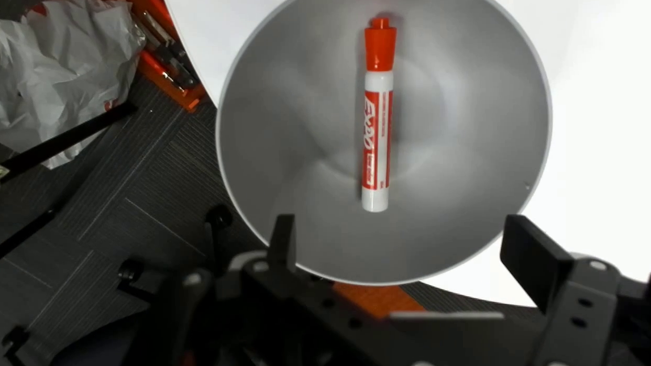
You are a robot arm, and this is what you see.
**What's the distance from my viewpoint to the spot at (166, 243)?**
1181 mm from the camera.

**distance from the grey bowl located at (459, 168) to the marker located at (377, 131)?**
The distance is about 63 mm.

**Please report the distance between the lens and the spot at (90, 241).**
Roughly 1201 mm.

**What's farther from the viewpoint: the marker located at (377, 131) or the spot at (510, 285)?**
The spot at (510, 285) is further.

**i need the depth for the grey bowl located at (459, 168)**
The grey bowl located at (459, 168) sits about 249 mm away.

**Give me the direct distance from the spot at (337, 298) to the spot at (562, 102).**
It comes to 228 mm.

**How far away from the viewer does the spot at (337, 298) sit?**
93 mm.

